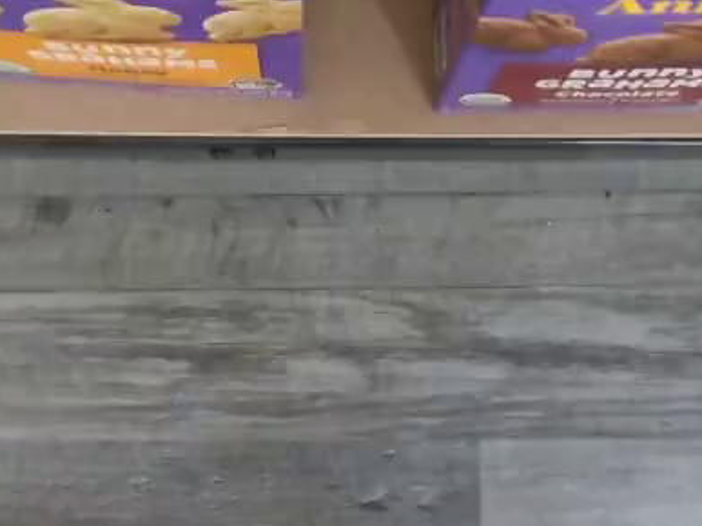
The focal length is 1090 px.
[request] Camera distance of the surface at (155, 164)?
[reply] About 0.545 metres.
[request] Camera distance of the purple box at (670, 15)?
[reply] About 0.352 metres.
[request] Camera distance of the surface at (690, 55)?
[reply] About 0.395 metres.
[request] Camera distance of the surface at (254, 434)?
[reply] About 0.532 metres.
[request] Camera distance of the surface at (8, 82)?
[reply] About 0.476 metres.
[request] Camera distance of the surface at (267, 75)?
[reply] About 0.444 metres.
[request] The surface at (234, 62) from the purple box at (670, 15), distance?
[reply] About 0.162 metres.
